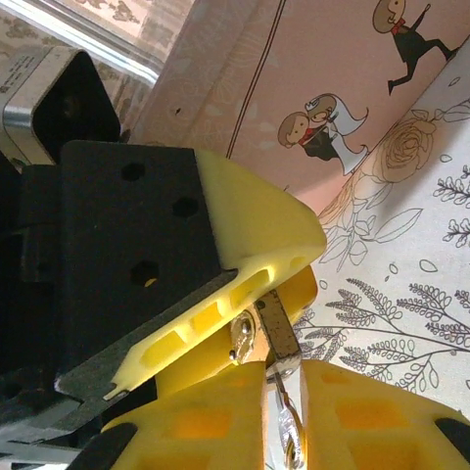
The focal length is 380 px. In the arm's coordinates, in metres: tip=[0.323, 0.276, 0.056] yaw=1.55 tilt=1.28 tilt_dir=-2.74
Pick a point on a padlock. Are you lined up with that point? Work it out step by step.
Padlock: at (242, 340)
Going straight down, the gripper lands at: (283, 380)
Gap right in the image ≈ -0.011 m
Gap up in the image ≈ 0.012 m
Image right, in the arm's axes = (cos(yaw), sin(yaw)) = (cos(1.55), sin(1.55)) = (0.021, 1.000)
Image up, in the arm's axes = (-sin(yaw), cos(yaw)) = (-1.000, 0.021)
Move = gap right · image right + gap up · image up = -0.011 · (0.021, 1.000) + 0.012 · (-1.000, 0.021) = (-0.012, -0.011) m
Goal = tip + move = (0.323, 0.276) + (-0.012, -0.011) = (0.311, 0.265) m
Distance to move = √((-0.012)² + (-0.011)²) = 0.016 m
Lined up (within 0.02 m)? 0.016 < 0.02, so yes
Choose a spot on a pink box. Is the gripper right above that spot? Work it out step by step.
Pink box: at (355, 78)
Going straight down, the gripper lands at: (283, 380)
Gap right in the image ≈ 0.031 m
Gap up in the image ≈ 0.098 m
Image right, in the arm's axes = (cos(yaw), sin(yaw)) = (cos(1.55), sin(1.55)) = (0.021, 1.000)
Image up, in the arm's axes = (-sin(yaw), cos(yaw)) = (-1.000, 0.021)
Move = gap right · image right + gap up · image up = 0.031 · (0.021, 1.000) + 0.098 · (-1.000, 0.021) = (-0.097, 0.033) m
Goal = tip + move = (0.323, 0.276) + (-0.097, 0.033) = (0.226, 0.309) m
Distance to move = √((-0.097)² + 0.033²) = 0.102 m
Lined up (within 0.02 m)? 0.102 ≥ 0.02, so no
